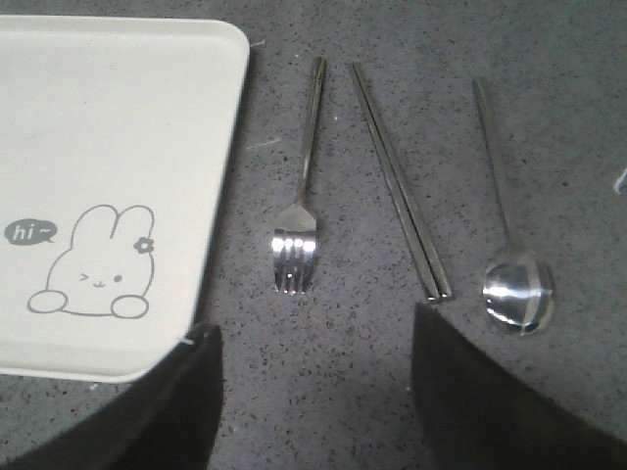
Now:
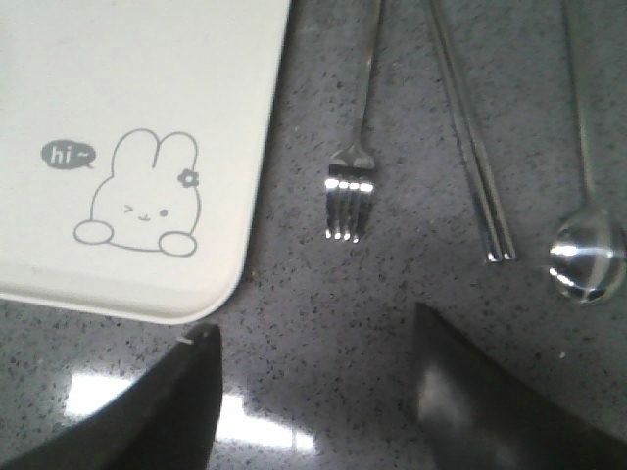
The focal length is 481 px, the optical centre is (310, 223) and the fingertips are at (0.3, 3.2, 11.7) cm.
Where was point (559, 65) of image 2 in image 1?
[475, 133]
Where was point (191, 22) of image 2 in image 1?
[153, 115]
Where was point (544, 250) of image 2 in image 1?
[478, 288]
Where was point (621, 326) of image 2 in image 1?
[559, 353]
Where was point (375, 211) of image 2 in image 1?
[321, 264]
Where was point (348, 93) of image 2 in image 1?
[293, 165]
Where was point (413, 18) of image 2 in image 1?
[348, 103]
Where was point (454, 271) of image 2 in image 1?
[397, 313]
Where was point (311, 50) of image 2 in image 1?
[260, 132]
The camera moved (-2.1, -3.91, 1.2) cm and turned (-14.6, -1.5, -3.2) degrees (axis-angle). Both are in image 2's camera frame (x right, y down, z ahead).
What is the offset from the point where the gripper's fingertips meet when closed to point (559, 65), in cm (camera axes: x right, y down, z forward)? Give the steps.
In image 1: (475, 133)
Lens distortion: small
Without the rotation = (475, 133) rotated by (14.6, 1.5, 3.2) degrees = (513, 6)
Disparity in y = 6 − 65 = -59 px
Pixels from centre = 6 − 223 = -217 px
Depth = (focal length × move down − pixels from centre × move ahead) / disparity = (481 × (-3.91) − (-217) × 1.2) / (-59) = (-1880.71 − (-260.4)) / (-59) = -1620.31 / (-59) = 27.5 cm
Right of the camera = (x − centre x) × depth / focal length = (559 − 310) × 27.5 / 481 = 14.2 cm
Down from the camera = (y − centre y) × depth / focal length = (65 − 223) × 27.5 / 481 = -9.0 cm
Offset = (right, down, depth) − fingertips = (14.2, -9.0, 27.5) − (0.3, 3.2, 11.7) = (13.9, -12.2, 15.8) cm
Between the fingers? no
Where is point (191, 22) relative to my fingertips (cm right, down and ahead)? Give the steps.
In image 1: (153, 115)
Lens distortion: small
Without the rotation = (153, 115) rotated by (14.6, 1.5, 3.2) degrees = (162, -33)
Disparity in y = -33 − 22 = -55 px
Pixels from centre = -33 − 223 = -256 px
Depth = (focal length × move down − pixels from centre × move ahead) / disparity = (481 × (-3.91) − (-256) × 1.2) / (-55) = (-1880.71 − (-307.2)) / (-55) = -1573.51 / (-55) = 28.6 cm
Right of the camera = (x − centre x) × depth / focal length = (191 − 310) × 28.6 / 481 = -7.1 cm
Down from the camera = (y − centre y) × depth / focal length = (22 − 223) × 28.6 / 481 = -12.0 cm
Offset = (right, down, depth) − fingertips = (-7.1, -12.0, 28.6) − (0.3, 3.2, 11.7) = (-7.4, -15.2, 16.9) cm
Between the fingers? no
